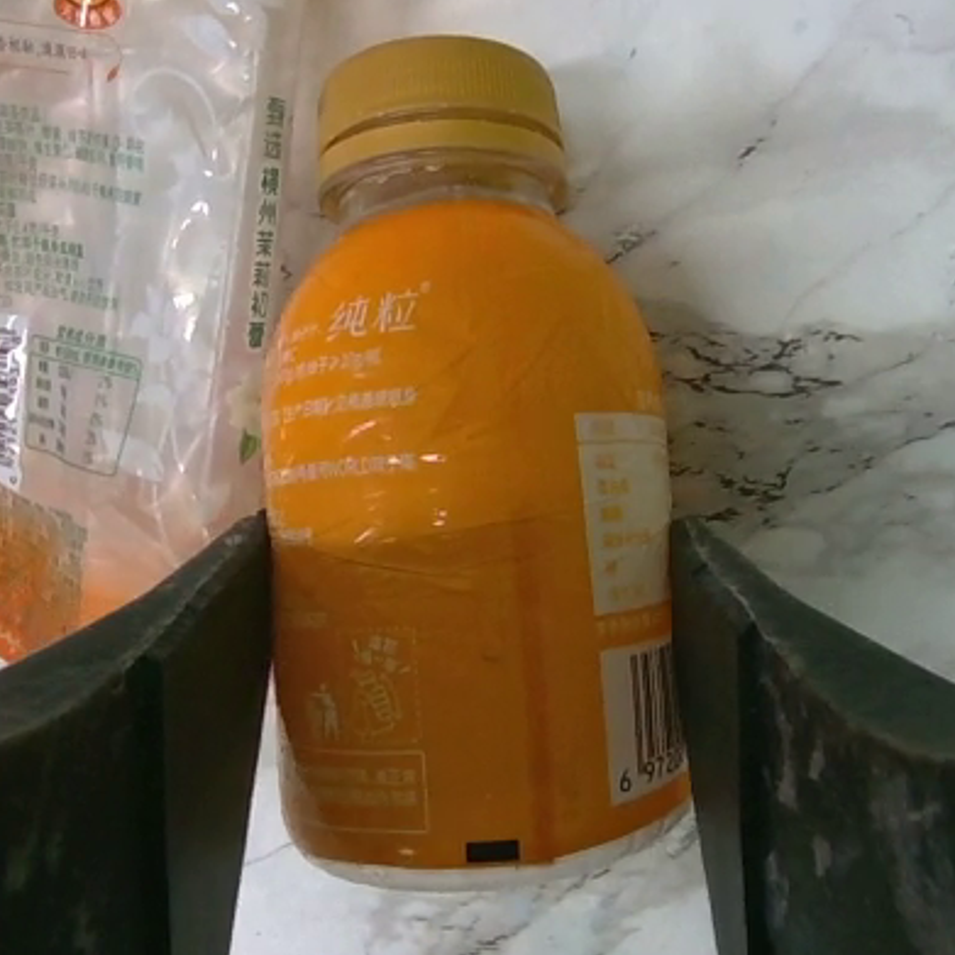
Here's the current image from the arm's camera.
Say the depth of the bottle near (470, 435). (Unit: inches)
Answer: Looks like 4.7 in.
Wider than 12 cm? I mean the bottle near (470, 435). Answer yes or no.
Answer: no
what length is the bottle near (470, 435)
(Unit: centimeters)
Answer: I'd put the bottle near (470, 435) at 11.6 cm.
